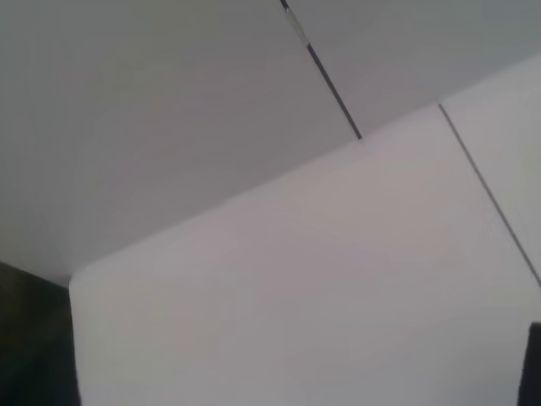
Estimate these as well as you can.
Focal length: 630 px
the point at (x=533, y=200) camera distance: 52.7 centimeters.
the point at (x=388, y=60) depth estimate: 54.8 centimeters.
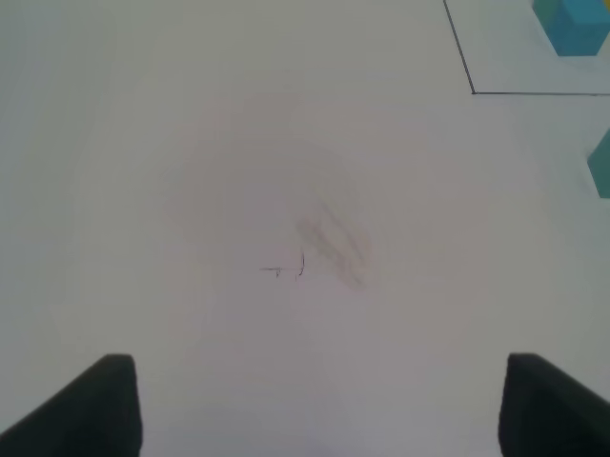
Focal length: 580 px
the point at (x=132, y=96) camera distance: 46.0 centimeters.
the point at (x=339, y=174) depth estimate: 42.0 centimeters.
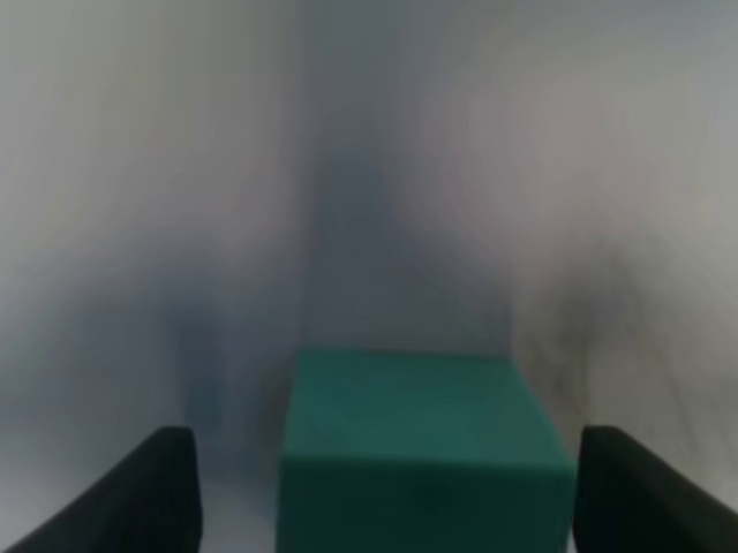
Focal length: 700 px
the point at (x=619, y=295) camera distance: 12.8 centimeters.
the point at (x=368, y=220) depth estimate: 12.4 centimeters.
